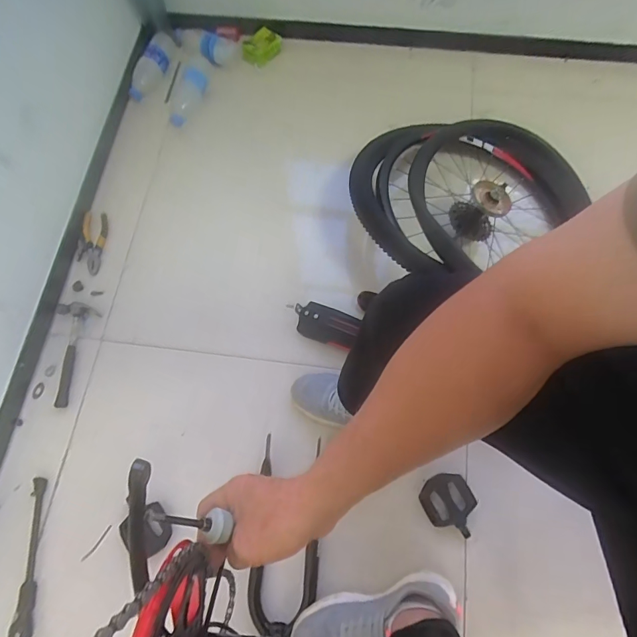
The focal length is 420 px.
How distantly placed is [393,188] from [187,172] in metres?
0.567

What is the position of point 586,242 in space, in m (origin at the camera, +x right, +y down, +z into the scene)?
(0.153, -0.043, 0.241)

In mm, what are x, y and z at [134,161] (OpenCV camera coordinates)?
(-449, -383, 1028)

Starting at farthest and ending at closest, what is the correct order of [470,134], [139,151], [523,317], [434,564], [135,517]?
[139,151]
[470,134]
[434,564]
[135,517]
[523,317]

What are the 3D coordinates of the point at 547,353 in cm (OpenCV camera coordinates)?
(15.5, 2.4, 28.6)

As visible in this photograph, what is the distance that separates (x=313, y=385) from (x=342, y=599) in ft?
1.202

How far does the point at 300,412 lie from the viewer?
843mm

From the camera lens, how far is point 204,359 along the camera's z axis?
2.938ft

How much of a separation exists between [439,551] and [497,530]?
138 millimetres

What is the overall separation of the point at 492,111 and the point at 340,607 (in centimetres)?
113.4

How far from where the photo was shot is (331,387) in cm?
80.3

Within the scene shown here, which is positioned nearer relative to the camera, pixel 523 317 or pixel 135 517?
pixel 523 317

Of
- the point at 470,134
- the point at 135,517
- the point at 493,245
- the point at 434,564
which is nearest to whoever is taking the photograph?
the point at 135,517

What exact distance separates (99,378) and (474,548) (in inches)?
32.09

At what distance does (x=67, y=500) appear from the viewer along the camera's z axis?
31.37 inches

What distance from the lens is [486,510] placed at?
0.824m

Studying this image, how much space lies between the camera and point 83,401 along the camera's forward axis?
855 mm

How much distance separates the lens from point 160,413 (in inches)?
33.84

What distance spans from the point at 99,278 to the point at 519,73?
108.2 centimetres

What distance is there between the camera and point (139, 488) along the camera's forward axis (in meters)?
0.324

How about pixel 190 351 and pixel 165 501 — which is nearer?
pixel 165 501

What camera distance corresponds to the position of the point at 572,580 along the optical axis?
0.777m

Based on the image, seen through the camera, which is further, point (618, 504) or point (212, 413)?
point (212, 413)
